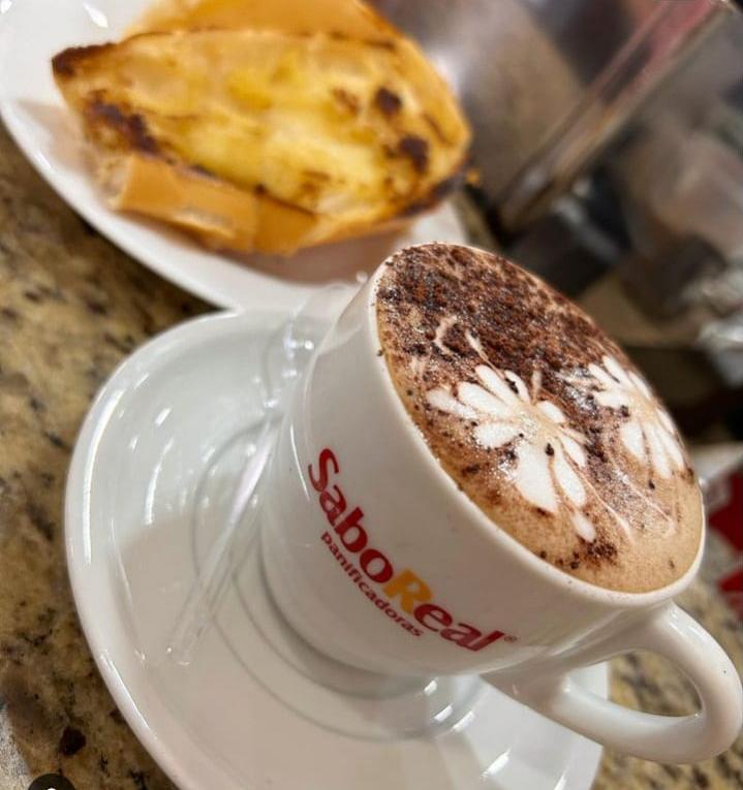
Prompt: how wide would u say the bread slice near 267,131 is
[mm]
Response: ~66mm

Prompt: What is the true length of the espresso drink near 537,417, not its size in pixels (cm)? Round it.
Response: ~9cm

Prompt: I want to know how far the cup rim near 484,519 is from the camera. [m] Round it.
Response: ~0.24m

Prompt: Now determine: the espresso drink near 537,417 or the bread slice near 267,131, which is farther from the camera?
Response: the bread slice

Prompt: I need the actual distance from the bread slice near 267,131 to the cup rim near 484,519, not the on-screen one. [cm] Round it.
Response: ~19cm

